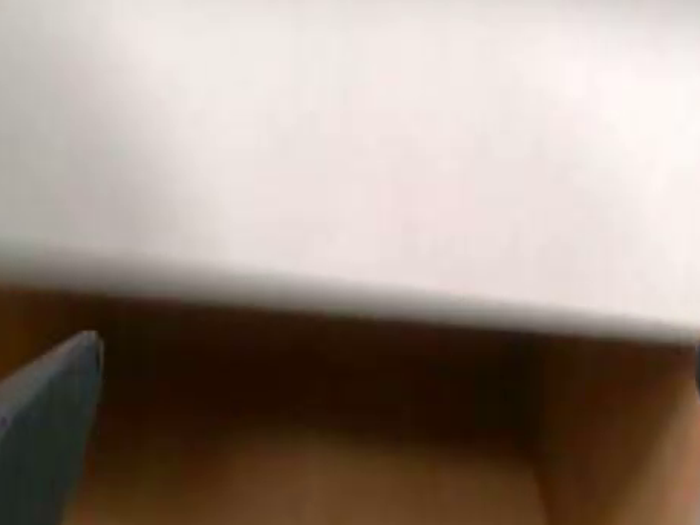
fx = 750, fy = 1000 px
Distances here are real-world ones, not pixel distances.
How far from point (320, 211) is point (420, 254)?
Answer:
42 mm
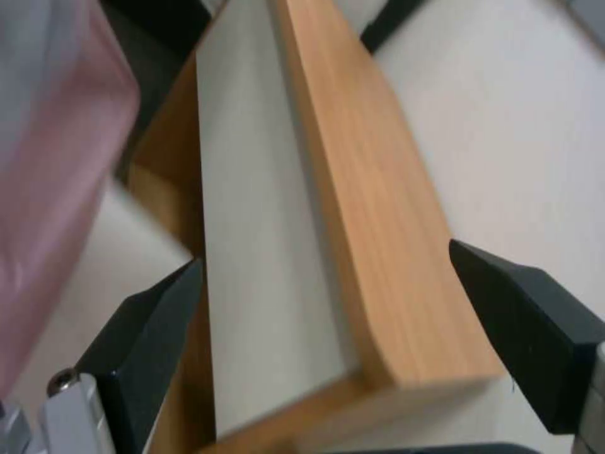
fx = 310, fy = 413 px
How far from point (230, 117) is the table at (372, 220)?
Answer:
182 mm
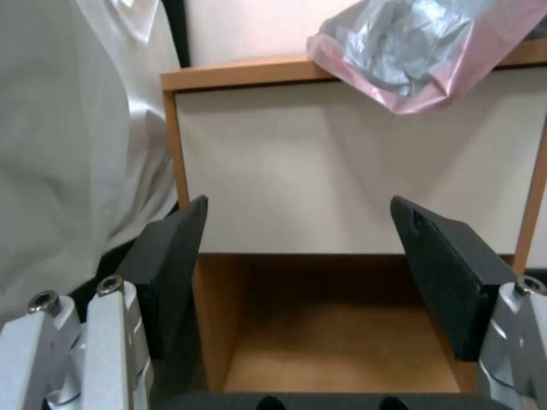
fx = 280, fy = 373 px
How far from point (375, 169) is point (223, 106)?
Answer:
162 mm
